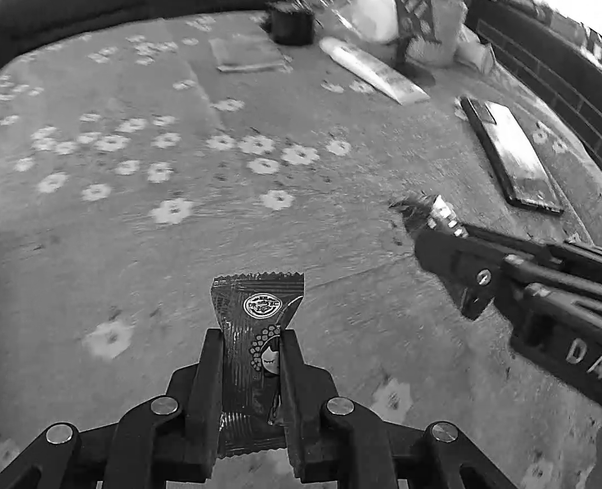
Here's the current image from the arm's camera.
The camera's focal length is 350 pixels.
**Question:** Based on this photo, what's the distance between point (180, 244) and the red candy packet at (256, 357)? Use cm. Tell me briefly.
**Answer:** It's about 11.2 centimetres.

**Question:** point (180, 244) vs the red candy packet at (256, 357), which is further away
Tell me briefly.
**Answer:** Point (180, 244) is more distant.

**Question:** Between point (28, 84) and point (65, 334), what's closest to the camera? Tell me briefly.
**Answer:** Point (65, 334), it seems.

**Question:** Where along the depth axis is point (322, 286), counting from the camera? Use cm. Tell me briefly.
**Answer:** Roughly 19.1 centimetres from the viewpoint.

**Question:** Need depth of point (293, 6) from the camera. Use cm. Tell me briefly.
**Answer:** Maybe 38.3 centimetres.

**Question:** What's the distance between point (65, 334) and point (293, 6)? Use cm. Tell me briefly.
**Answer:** The distance is about 45.4 centimetres.

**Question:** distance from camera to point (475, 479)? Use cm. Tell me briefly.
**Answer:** 5.5 centimetres from the camera.

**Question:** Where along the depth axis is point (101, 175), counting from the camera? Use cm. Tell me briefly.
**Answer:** 22.8 centimetres, roughly.

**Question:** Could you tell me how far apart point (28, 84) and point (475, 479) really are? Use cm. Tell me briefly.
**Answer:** Just about 56.6 centimetres.

